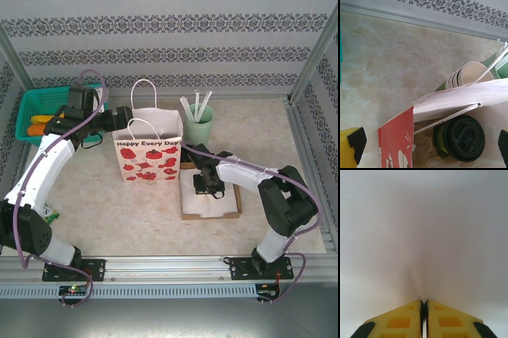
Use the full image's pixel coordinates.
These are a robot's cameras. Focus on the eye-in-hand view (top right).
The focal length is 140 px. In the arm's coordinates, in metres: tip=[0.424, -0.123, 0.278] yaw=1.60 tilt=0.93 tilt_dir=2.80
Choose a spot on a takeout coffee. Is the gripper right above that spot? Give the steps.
Takeout coffee: at (463, 138)
Where the gripper would land: (382, 138)
Error right in the picture ≈ 0.128 m
Error up in the picture ≈ 0.002 m
Picture right, in the arm's axes = (cos(yaw), sin(yaw)) = (cos(1.60), sin(1.60)) = (-0.029, 1.000)
Picture up, in the arm's axes = (-sin(yaw), cos(yaw)) = (-1.000, -0.029)
Move = error right × picture right + error up × picture up = 0.128 × (-0.029, 1.000) + 0.002 × (-1.000, -0.029) = (-0.006, 0.128) m
Target = tip + move = (0.424, -0.123) + (-0.006, 0.128) = (0.418, 0.005) m
Distance to move = √((-0.006)² + 0.128²) = 0.128 m
Lined up (within 0.02 m)? 0.128 ≥ 0.02, so no
